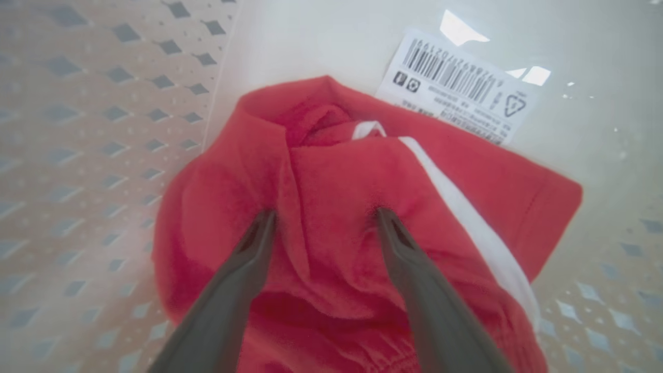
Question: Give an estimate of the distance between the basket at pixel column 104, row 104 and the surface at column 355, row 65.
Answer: 0.12 m

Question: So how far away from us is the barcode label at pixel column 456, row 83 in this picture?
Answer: 0.14 m

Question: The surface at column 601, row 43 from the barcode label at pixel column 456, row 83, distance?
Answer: 0.07 m

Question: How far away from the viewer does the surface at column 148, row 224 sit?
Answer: 0.14 m

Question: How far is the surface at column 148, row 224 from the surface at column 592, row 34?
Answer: 0.25 m

